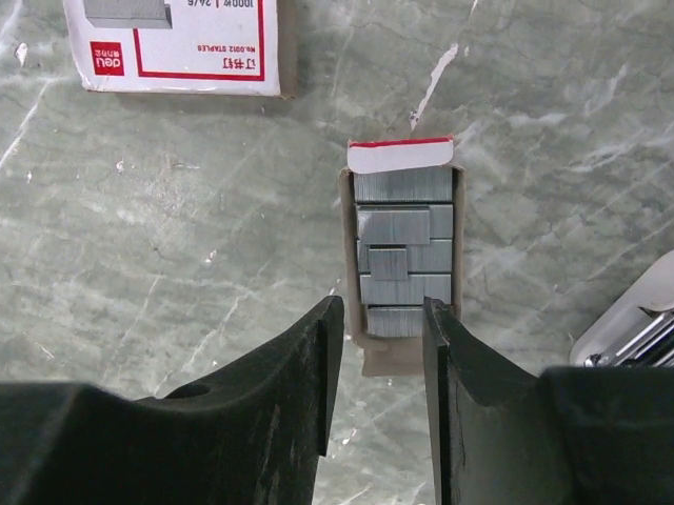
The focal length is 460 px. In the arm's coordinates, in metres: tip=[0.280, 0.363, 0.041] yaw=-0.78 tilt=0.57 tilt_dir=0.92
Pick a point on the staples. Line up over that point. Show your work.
Staples: at (404, 253)
Going straight down, the gripper lands at: (390, 280)
Error right in the picture ≈ 0.005 m
Error up in the picture ≈ 0.012 m
Picture right, in the arm's axes = (cos(yaw), sin(yaw)) = (cos(-0.78), sin(-0.78)) = (0.711, -0.703)
Picture up, in the arm's axes = (-sin(yaw), cos(yaw)) = (0.703, 0.711)
Move = error right · picture right + error up · picture up = 0.005 · (0.711, -0.703) + 0.012 · (0.703, 0.711) = (0.012, 0.005) m
New position = tip + move = (0.280, 0.363) + (0.012, 0.005) = (0.292, 0.368) m
Distance to move = √(0.012² + 0.005²) = 0.013 m
Already lined up (within 0.02 m)? 0.013 < 0.02, so yes
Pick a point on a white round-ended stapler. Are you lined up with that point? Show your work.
White round-ended stapler: at (672, 279)
Going straight down, the gripper lands at: (390, 280)
Error right in the picture ≈ 0.098 m
Error up in the picture ≈ 0.007 m
Picture right, in the arm's axes = (cos(yaw), sin(yaw)) = (cos(-0.78), sin(-0.78)) = (0.711, -0.703)
Picture up, in the arm's axes = (-sin(yaw), cos(yaw)) = (0.703, 0.711)
Move = error right · picture right + error up · picture up = 0.098 · (0.711, -0.703) + 0.007 · (0.703, 0.711) = (0.075, -0.064) m
New position = tip + move = (0.280, 0.363) + (0.075, -0.064) = (0.355, 0.299) m
Distance to move = √(0.075² + (-0.064)²) = 0.099 m
Lined up (within 0.02 m)? 0.099 ≥ 0.02, so no
